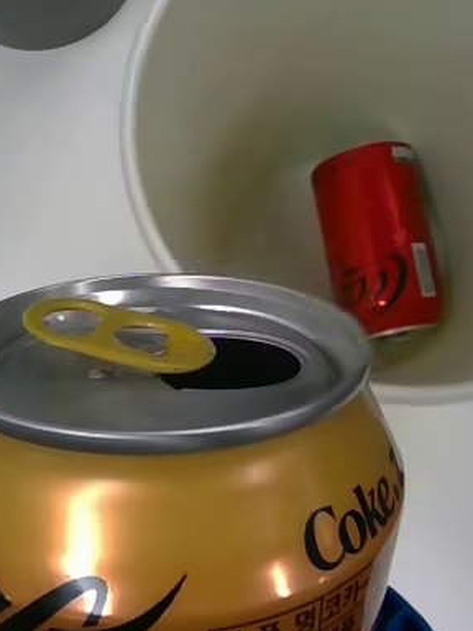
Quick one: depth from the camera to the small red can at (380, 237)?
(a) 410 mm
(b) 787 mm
a
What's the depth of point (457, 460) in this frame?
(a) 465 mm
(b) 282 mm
a
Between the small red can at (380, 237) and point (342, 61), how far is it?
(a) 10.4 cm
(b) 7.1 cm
a
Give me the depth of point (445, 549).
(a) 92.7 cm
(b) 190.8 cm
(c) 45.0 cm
c
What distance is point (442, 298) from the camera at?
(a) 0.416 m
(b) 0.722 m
a
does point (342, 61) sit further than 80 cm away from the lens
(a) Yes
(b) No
b
